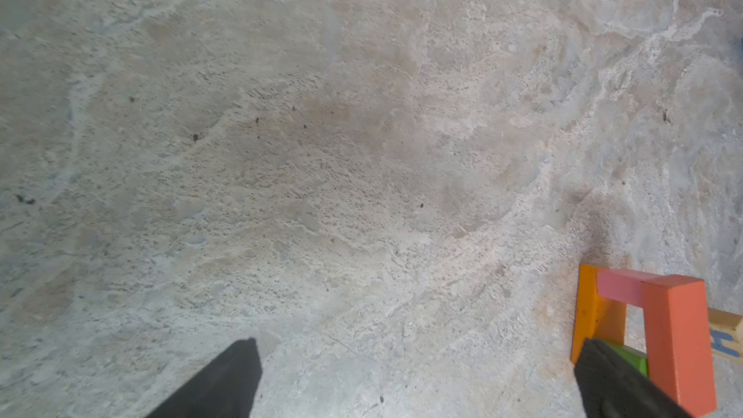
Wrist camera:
fingertip plane to the tower at (649,322) - 5.9 centimeters
the tower at (649,322) lateral offset - right: 12.0 centimeters
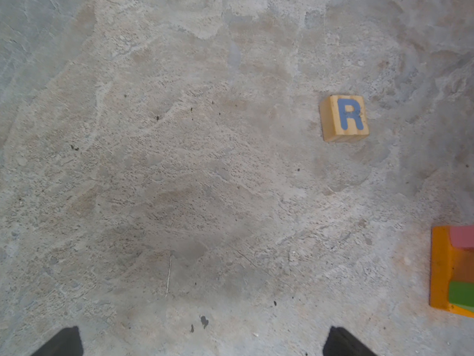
fingertip plane to the multicoloured block tower at (449,266) - 8.4 centimeters
the multicoloured block tower at (449,266) lateral offset - right: 18.1 centimeters
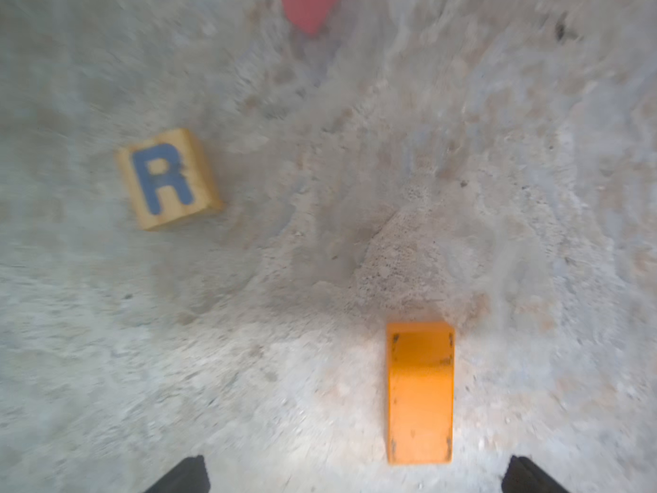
fingertip plane to the orange-yellow rectangular wooden block at (419,391) - 4.3 centimeters
the pink wooden block at (310,8) lateral offset - left: 1.6 centimeters
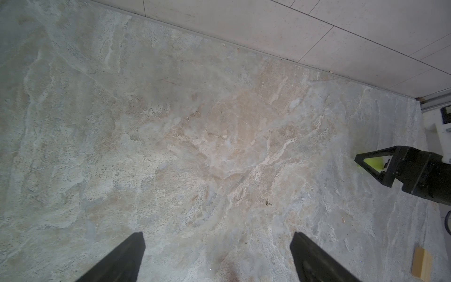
fingertip plane to the lime block at (373,162) - 22.6 centimeters
the lime block at (373,162) lateral offset - right: 33.9 centimeters
